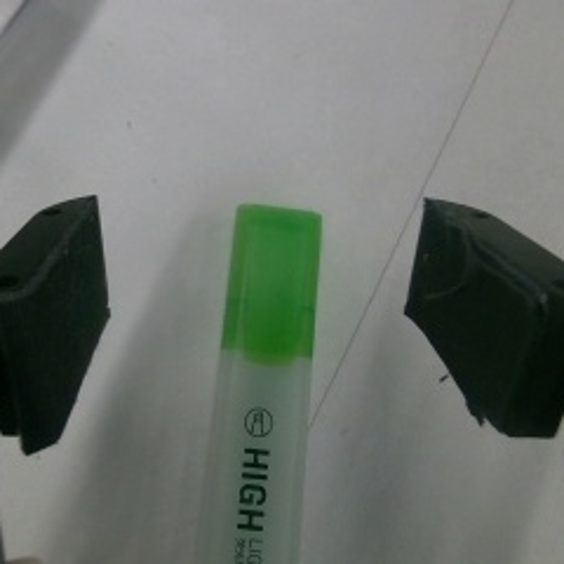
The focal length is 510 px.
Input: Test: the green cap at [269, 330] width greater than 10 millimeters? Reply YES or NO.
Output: YES
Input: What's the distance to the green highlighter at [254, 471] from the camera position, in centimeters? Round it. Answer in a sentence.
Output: The z-distance from the camera to the green highlighter at [254, 471] is 12 centimeters.
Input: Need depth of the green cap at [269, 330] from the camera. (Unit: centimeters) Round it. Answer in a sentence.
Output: Along the camera's viewing axis, the green cap at [269, 330] is 13 centimeters out.
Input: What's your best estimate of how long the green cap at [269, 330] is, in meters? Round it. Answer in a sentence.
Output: The longest visible dimension of the green cap at [269, 330] is 0.04 meters.
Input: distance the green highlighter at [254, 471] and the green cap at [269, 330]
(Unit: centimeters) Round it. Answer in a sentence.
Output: The distance from the green highlighter at [254, 471] to the green cap at [269, 330] is 3 centimeters.
